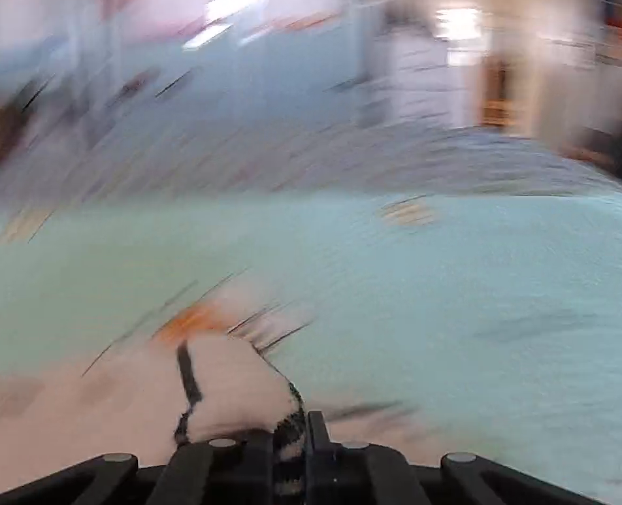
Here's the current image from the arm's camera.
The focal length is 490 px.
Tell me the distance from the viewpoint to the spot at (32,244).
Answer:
60.9 cm
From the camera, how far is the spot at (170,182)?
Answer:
87.3 cm
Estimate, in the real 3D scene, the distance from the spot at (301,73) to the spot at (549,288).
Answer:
194.8 cm
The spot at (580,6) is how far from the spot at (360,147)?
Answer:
195.3 cm
